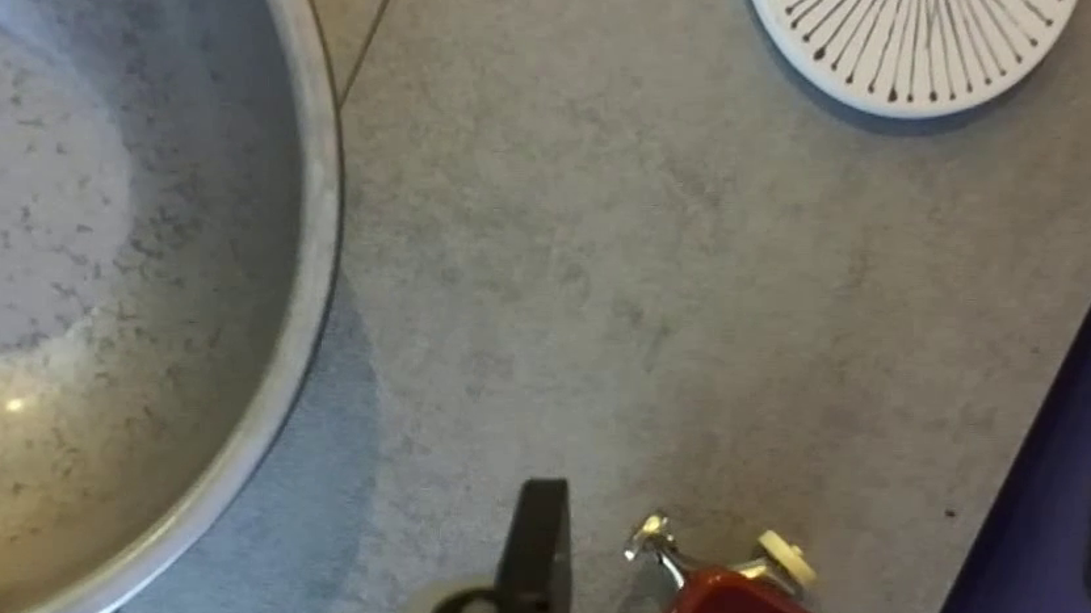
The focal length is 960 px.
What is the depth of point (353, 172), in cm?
25.1
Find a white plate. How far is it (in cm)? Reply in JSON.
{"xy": [918, 29], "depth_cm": 26.8}
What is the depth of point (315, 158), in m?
0.178
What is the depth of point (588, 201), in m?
0.264
